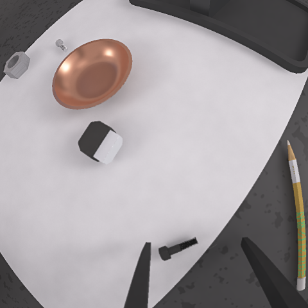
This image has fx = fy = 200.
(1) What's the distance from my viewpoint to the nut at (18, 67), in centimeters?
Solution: 18.8cm from the camera.
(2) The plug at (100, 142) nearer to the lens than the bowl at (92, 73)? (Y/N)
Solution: Y.
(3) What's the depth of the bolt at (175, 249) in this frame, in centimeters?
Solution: Close to 12.5cm.
